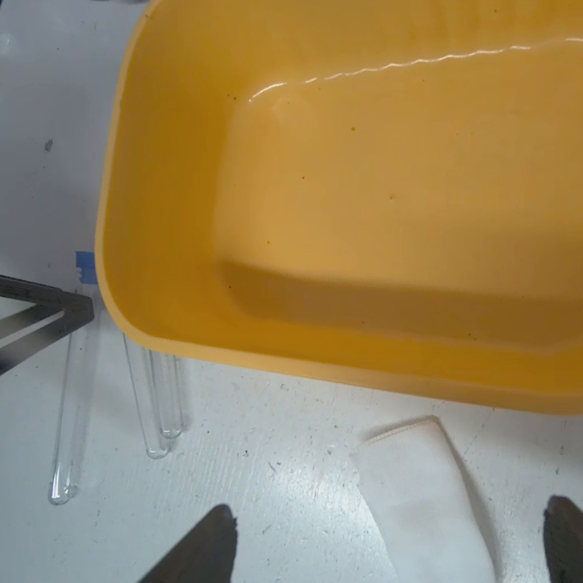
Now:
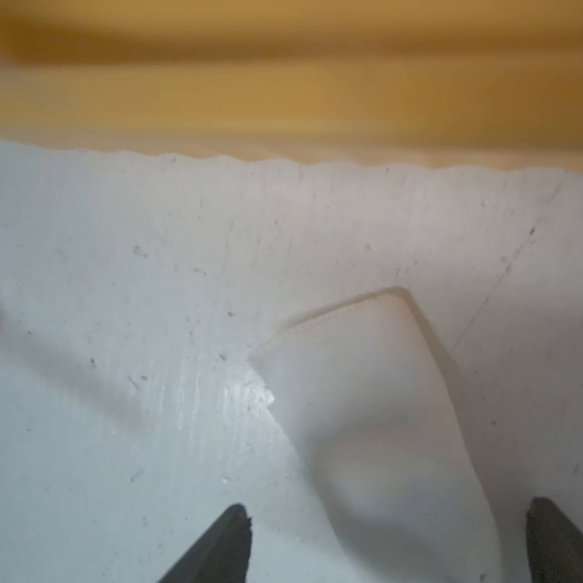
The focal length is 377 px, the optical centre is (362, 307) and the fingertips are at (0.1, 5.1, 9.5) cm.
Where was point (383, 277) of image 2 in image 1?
[425, 409]
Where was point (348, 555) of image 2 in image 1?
out of view
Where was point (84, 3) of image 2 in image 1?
[269, 258]
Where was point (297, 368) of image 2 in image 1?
[376, 461]
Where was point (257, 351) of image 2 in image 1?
[351, 449]
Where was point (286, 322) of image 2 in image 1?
[369, 433]
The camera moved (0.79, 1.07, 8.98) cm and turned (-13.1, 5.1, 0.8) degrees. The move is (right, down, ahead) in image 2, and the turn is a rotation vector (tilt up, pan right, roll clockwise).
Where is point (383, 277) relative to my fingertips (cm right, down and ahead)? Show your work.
Match in image 1: (425, 409)
Lens distortion: small, but non-square pixels can throw off triangulation
Depth by eye: about 9.9 cm
Right of the camera = (x - centre x) * depth / focal length = (383 - 362) * 9.9 / 377 = 0.6 cm
Down from the camera = (y - centre y) * depth / focal length = (277 - 307) * 9.9 / 377 = -0.8 cm
From the fingertips = (right, down, depth) - fingertips = (0.6, -0.8, 9.9) - (0.1, 5.1, 9.5) = (0.5, -5.9, 0.4) cm
Between the fingers? no
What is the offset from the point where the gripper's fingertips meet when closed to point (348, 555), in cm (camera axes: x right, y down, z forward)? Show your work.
Match in image 1: out of view, so can't triangulate
Depth by eye: about 10.9 cm
Right of the camera: about -0.5 cm
Down from the camera: about 6.7 cm
From the fingertips = (right, down, depth) - fingertips = (-0.5, 6.7, 10.9) - (0.1, 5.1, 9.5) = (-0.6, 1.6, 1.4) cm
Between the fingers? no
